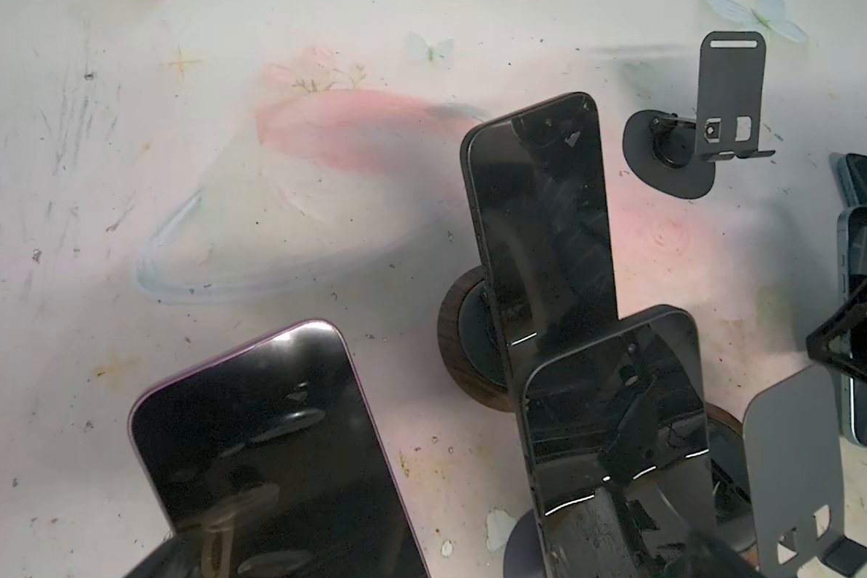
<question>To move the purple-edged black phone @ (x=284, y=497) toward the frame edge it is already nearest, should the wrist yaw right or left?</question>
<answer>right</answer>
<question>Project the centers of the purple-edged black phone @ (x=284, y=497) and the glossy black phone @ (x=617, y=475) onto the image's horizontal axis. Which end of the resulting interval, left or right, comes from the purple-edged black phone @ (x=284, y=497)?</question>
<answer>left</answer>
